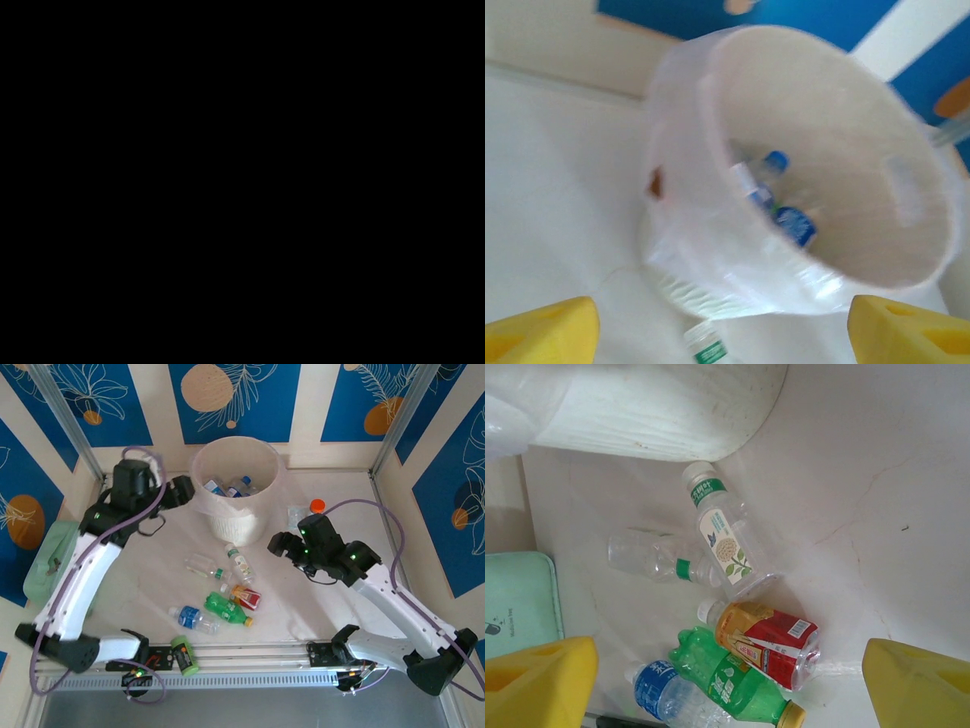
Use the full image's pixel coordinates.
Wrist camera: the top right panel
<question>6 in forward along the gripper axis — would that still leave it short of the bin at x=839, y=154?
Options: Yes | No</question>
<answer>Yes</answer>
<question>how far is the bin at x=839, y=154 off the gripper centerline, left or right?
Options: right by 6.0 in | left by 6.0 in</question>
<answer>right by 6.0 in</answer>
